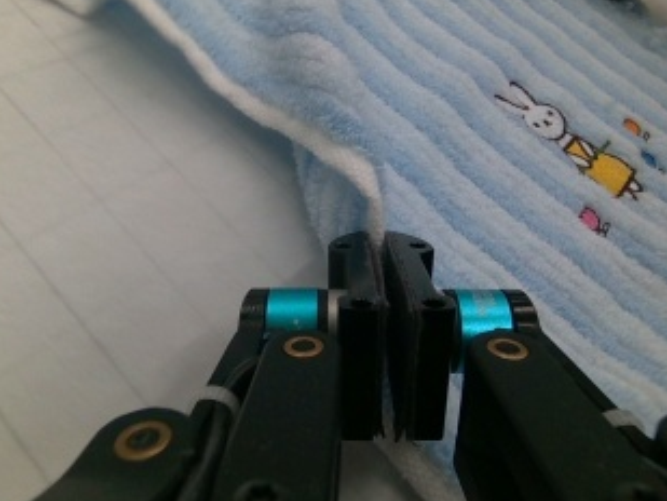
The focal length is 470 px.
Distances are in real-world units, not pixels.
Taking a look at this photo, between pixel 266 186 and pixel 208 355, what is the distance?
4.7 cm

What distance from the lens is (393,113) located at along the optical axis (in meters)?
0.15

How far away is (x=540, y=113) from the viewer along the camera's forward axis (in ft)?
0.53

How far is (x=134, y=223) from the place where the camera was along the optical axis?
0.11 metres

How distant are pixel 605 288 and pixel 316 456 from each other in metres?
0.10

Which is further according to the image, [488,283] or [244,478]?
[488,283]

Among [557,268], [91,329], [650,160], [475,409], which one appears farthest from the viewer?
[650,160]

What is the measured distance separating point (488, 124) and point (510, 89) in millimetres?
20

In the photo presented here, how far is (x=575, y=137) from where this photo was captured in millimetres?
155

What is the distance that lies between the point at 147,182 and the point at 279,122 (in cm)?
3.7

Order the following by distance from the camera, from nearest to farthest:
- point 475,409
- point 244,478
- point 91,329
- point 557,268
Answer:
1. point 244,478
2. point 475,409
3. point 91,329
4. point 557,268

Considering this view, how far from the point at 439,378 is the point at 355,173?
51 millimetres

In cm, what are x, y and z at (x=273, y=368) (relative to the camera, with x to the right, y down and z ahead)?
(-0.8, 1.6, 6.4)

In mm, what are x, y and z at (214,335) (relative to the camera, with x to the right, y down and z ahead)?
(-26, 19, 103)

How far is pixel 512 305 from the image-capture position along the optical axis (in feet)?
0.27

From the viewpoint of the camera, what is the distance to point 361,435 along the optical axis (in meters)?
0.08

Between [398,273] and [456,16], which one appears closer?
[398,273]

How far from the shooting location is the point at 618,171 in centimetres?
14.9

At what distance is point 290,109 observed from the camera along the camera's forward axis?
0.12m

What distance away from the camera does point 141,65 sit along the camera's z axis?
0.14 metres

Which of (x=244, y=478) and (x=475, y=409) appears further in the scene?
(x=475, y=409)

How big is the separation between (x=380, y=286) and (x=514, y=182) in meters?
0.08

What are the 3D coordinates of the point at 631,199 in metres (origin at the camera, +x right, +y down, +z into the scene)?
(0.091, -0.015, 0.142)
